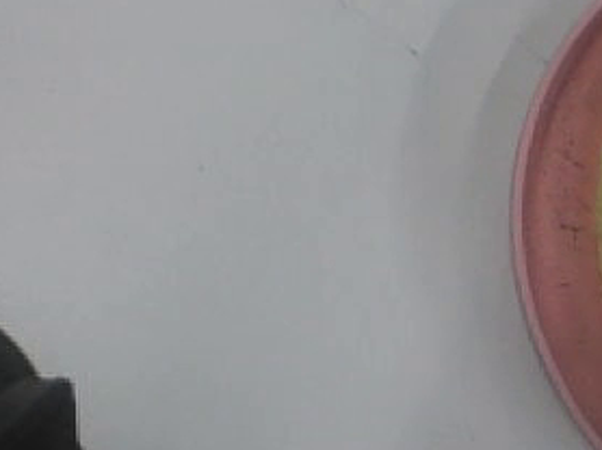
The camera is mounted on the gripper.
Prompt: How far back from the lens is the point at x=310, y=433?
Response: 33.5 cm

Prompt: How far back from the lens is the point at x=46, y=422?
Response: 11.1 cm

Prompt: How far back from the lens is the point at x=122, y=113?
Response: 34.9 cm

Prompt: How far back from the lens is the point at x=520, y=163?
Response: 32.0 cm

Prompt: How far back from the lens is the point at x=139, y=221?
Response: 34.4 cm

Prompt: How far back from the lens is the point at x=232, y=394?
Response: 33.7 cm

